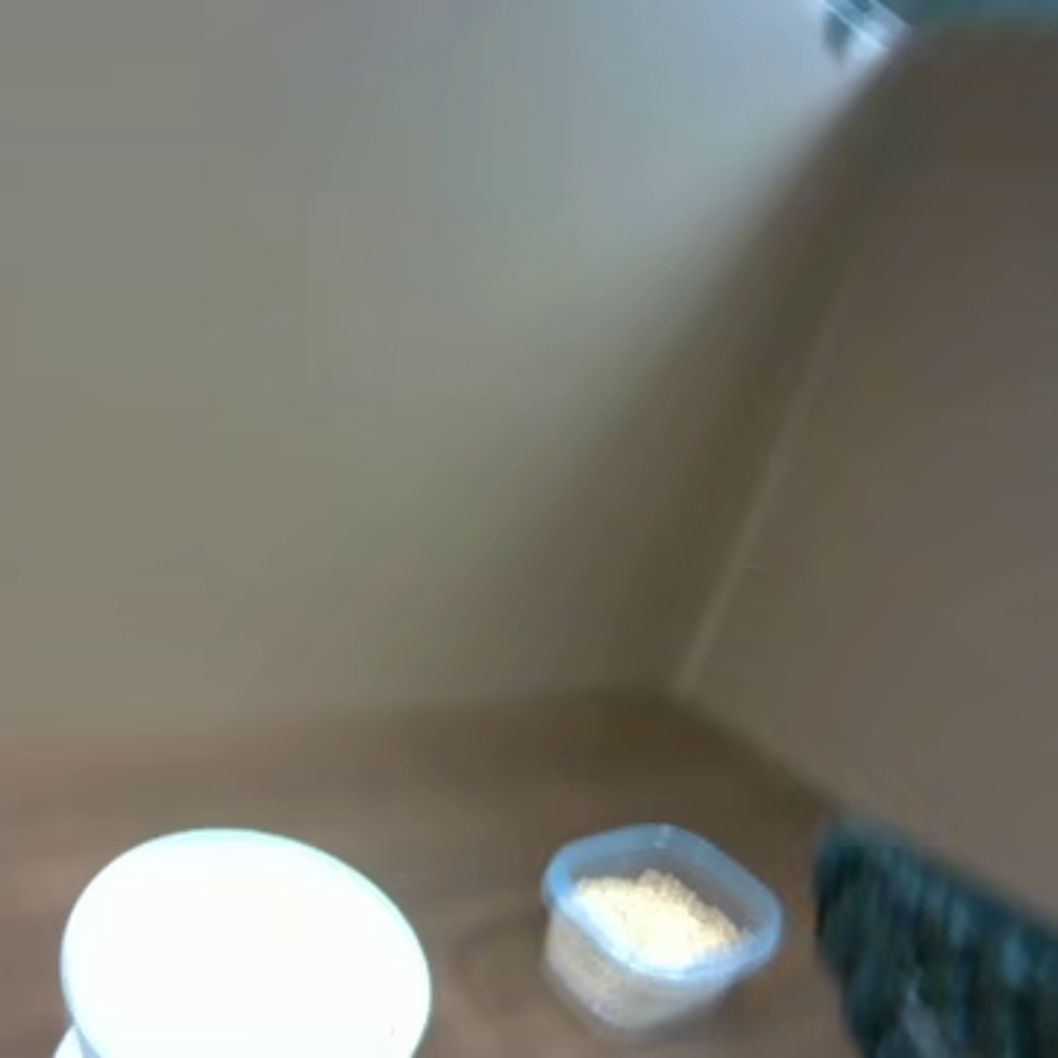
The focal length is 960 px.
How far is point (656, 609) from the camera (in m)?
1.106
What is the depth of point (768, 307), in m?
0.996
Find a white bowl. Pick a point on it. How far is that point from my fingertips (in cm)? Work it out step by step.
Where the fingertips would meet: pixel (385, 869), depth: about 9.5 cm
White bowl: pixel (239, 950), depth: about 50.5 cm
Forward = object depth - fingertip depth = 50.5 - 9.5 = 41.0 cm
Right of the fingertips: about -8.2 cm
Down from the fingertips: about 18.9 cm
Total distance = sqrt(forward^2 + right^2 + down^2) = sqrt(41.0^2 + (-8.2)^2 + 18.9^2) = 45.9 cm
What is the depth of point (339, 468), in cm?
77.4
